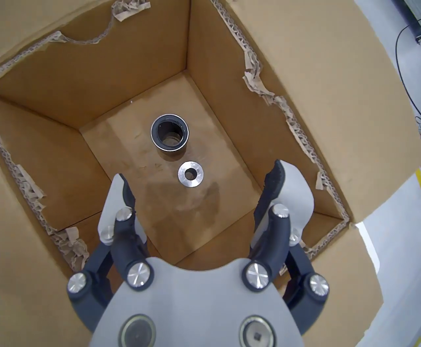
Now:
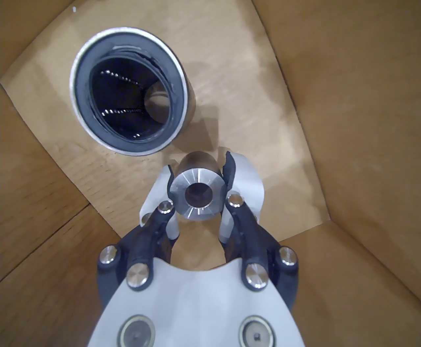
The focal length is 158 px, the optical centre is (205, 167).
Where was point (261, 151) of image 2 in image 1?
[220, 161]
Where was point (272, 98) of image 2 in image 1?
[221, 137]
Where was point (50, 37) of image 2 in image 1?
[117, 112]
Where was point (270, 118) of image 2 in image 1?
[221, 146]
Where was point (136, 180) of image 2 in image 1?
[155, 182]
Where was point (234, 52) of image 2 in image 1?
[202, 120]
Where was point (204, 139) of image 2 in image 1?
[192, 157]
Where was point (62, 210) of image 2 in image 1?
hidden
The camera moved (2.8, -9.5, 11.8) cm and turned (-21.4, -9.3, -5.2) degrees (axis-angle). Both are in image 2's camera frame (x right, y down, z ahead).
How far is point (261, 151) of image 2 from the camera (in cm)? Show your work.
Match in image 1: (220, 161)
Lens distortion: small
With the camera's turn undone = (220, 161) rotated by (21.4, 9.3, 5.2) degrees = (253, 100)
Disparity in y = 100 − 151 = -51 px
Pixels from centre = 100 − 167 = -67 px
Depth = (focal length × move down − pixels from centre × move ahead) ÷ disparity = (158 × (-9.5) − (-67) × 11.8) ÷ (-51) = (-1501 − (-790.6)) ÷ (-51) = -710.4 ÷ (-51) = 13.9 cm
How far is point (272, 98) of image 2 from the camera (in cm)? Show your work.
Match in image 1: (221, 137)
Lens distortion: small
With the camera's turn undone = (221, 137) rotated by (21.4, 9.3, 5.2) degrees = (259, 69)
Disparity in y = 69 − 98 = -29 px
Pixels from centre = 69 − 167 = -98 px
Depth = (focal length × move down − pixels from centre × move ahead) ÷ disparity = (158 × (-9.5) − (-98) × 11.8) ÷ (-29) = (-1501 − (-1156.4)) ÷ (-29) = -344.6 ÷ (-29) = 11.9 cm
